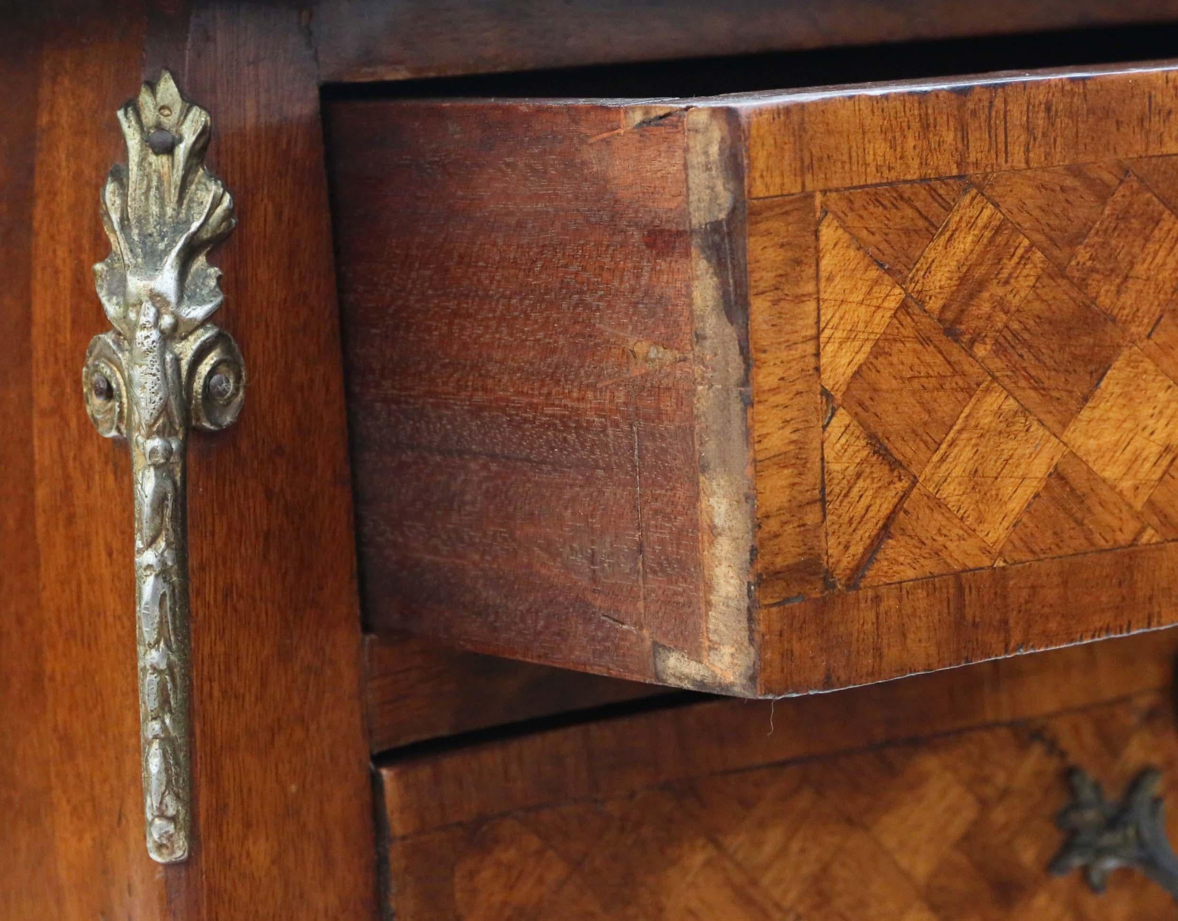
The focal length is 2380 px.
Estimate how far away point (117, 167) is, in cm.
50.6
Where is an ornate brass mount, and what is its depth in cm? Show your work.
Pixel: (159, 406)
Edge pixels: (165, 71), (165, 860)
Span in the image = 860 - 71 = 789 px
True span ~ 16.6 cm
Depth = focal length * true span / span in the image = 2380 * 16.6 / 789 = 50.1 cm
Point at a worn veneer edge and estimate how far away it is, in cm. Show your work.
Pixel: (720, 405)
Edge pixels: (715, 108), (725, 693)
Span in the image = sqrt((725 - 715)**2 + (693 - 108)**2) = 585 px
True span ~ 11.1 cm
Depth = focal length * true span / span in the image = 2380 * 11.1 / 585 = 45.2 cm
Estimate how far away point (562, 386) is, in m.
0.49
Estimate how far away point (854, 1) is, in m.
0.57
